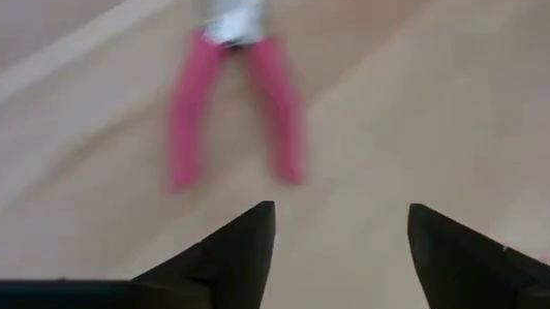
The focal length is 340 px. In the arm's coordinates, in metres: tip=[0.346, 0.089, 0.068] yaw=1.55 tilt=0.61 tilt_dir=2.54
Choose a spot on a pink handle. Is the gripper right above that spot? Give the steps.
Pink handle: at (268, 58)
Where the gripper would land: (276, 214)
Error right in the image ≈ -0.011 m
Error up in the image ≈ 0.081 m
Image right, in the arm's axes = (cos(yaw), sin(yaw)) = (cos(1.55), sin(1.55)) = (0.021, 1.000)
Image up, in the arm's axes = (-sin(yaw), cos(yaw)) = (-1.000, 0.021)
Move = error right × image right + error up × image up = -0.011 × (0.021, 1.000) + 0.081 × (-1.000, 0.021) = (-0.081, -0.009) m
Goal = tip + move = (0.346, 0.089) + (-0.081, -0.009) = (0.265, 0.080) m
Distance to move = √((-0.081)² + (-0.009)²) = 0.081 m
Lined up (within 0.02 m)? 0.081 ≥ 0.02, so no
